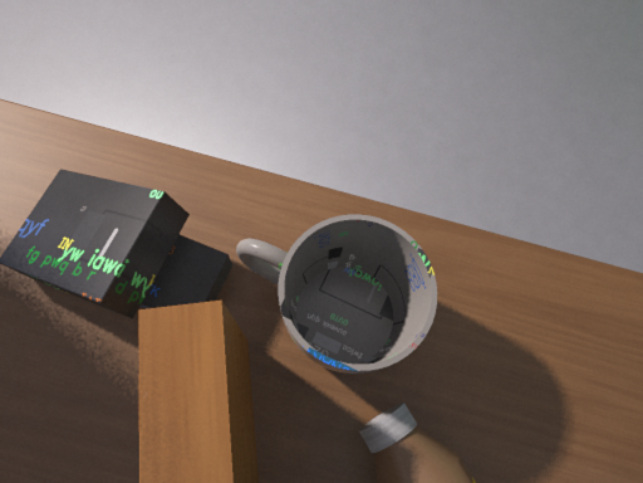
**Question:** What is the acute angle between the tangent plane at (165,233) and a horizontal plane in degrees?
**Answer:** roughly 67°

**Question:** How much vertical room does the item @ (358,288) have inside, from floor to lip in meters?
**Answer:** roughly 0.070 metres

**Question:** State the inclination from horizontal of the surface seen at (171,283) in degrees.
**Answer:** roughly 0°

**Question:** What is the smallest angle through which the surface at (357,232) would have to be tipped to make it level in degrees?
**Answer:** roughly 88°

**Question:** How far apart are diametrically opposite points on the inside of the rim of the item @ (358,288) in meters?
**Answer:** roughly 0.076 metres

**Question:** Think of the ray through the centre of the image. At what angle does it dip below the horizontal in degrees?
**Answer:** roughly 70°

